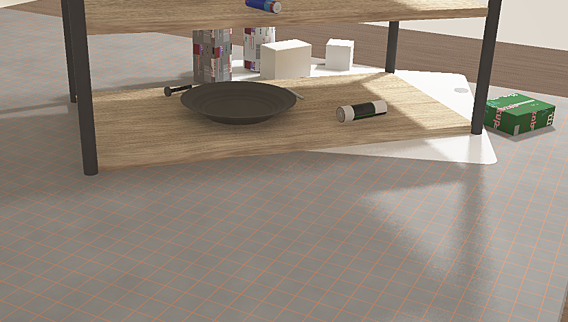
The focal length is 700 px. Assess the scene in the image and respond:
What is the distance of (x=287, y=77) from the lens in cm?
114.1

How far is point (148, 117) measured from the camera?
3.050ft

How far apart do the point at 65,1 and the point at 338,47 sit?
459mm

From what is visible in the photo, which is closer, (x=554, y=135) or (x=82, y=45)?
(x=82, y=45)

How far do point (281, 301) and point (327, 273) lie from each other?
0.060 m

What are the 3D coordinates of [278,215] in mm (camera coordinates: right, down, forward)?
(-5, 55, 714)

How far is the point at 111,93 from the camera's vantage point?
40.19 inches

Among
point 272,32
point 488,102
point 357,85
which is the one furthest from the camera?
point 272,32

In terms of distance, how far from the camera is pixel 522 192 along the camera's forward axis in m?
0.780

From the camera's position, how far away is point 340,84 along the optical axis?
1094mm

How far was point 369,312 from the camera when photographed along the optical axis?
565mm

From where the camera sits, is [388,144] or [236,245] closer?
[236,245]

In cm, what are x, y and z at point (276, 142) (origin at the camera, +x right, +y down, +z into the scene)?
(-1.0, -2.2, 86.2)

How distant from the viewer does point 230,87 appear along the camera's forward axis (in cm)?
101.0

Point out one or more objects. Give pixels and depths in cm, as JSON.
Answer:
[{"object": "battery", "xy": [264, 4], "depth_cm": 80.8}, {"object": "plate", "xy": [238, 101], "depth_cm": 99.0}, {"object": "block", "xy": [339, 54], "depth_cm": 119.9}]

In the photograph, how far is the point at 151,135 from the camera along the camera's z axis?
873mm

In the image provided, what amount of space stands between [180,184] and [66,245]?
16.2cm

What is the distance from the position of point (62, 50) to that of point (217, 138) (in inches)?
21.52
